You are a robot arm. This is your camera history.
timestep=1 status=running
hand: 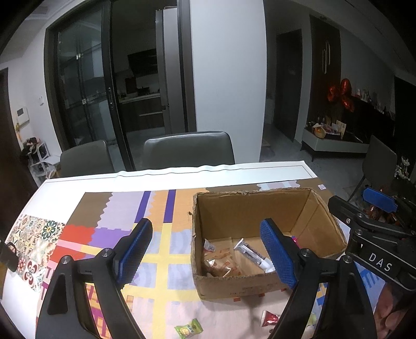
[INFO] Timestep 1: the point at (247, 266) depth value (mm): 293
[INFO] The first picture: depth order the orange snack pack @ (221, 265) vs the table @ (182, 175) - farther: table
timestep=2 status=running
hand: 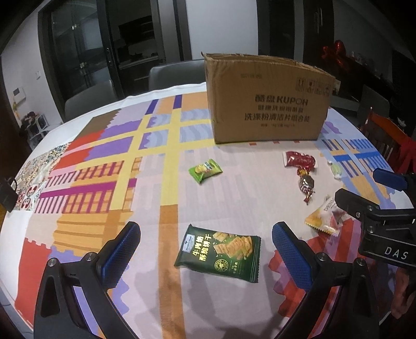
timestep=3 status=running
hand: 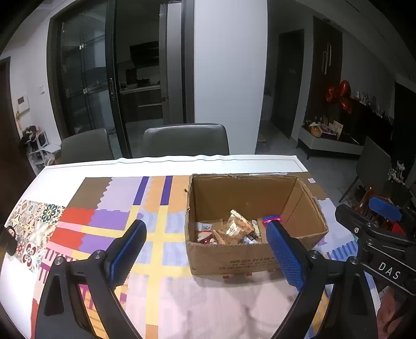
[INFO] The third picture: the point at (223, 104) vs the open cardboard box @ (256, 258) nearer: open cardboard box @ (256, 258)
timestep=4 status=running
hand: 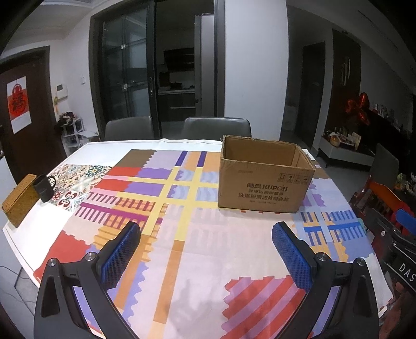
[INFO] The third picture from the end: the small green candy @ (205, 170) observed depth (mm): 232
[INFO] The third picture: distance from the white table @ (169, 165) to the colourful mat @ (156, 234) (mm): 314
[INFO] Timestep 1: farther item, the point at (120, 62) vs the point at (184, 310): point at (120, 62)
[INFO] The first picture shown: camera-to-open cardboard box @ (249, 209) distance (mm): 290
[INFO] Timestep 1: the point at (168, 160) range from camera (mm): 636
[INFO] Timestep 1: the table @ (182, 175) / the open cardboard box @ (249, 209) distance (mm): 352
